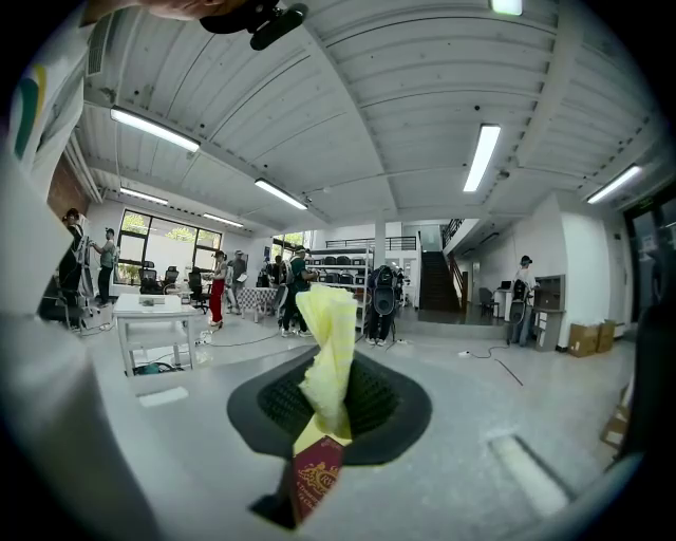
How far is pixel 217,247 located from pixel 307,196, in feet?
13.3
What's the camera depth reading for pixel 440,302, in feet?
14.7
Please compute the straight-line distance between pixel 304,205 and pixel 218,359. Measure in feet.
9.2
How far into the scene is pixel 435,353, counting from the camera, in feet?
6.6
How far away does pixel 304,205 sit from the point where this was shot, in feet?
9.5
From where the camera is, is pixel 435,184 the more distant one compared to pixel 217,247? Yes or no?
no
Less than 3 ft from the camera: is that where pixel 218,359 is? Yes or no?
no
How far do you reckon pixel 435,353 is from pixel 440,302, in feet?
10.1
